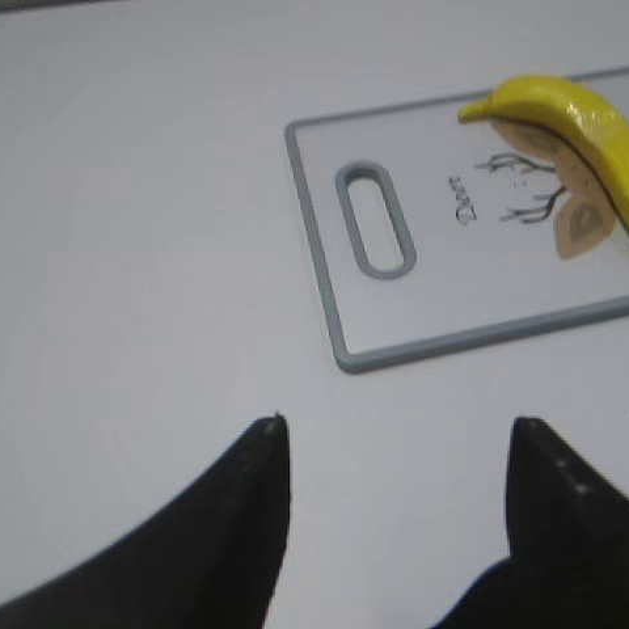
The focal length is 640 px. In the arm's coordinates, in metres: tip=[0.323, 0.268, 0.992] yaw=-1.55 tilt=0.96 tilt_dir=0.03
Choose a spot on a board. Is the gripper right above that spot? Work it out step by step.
Board: at (357, 354)
Where the gripper would land: below the picture
Offset right in the picture ≈ -0.023 m
Offset up in the picture ≈ 0.152 m
Picture right, in the arm's axes = (cos(yaw), sin(yaw)) = (cos(-1.55), sin(-1.55)) = (0.021, -1.000)
Picture up, in the arm's axes = (-sin(yaw), cos(yaw)) = (1.000, 0.021)
Move = offset right · picture right + offset up · picture up = -0.023 · (0.021, -1.000) + 0.152 · (1.000, 0.021) = (0.152, 0.026) m
New position = tip + move = (0.323, 0.268) + (0.152, 0.026) = (0.475, 0.294) m
Length of the move = √(0.152² + 0.026²) = 0.154 m
Lined up (within 0.02 m)? 0.154 ≥ 0.02, so no
